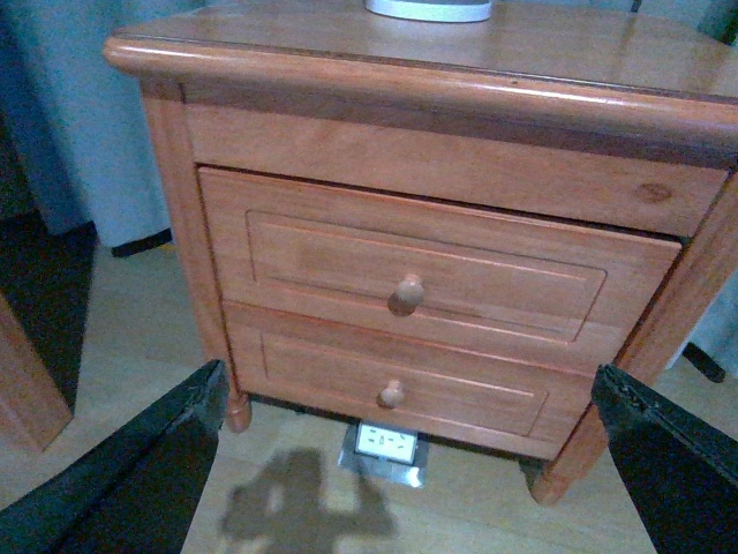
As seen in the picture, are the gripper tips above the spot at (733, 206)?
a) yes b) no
b)
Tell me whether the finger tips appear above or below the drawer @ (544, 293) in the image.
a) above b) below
b)
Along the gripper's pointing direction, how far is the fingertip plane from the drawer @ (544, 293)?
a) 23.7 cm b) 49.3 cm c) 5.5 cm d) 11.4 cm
a)
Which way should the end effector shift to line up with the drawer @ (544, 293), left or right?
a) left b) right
b)
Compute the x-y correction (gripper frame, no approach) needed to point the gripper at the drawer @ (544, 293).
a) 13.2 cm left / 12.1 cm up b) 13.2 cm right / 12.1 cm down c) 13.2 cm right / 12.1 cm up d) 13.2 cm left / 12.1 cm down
b)
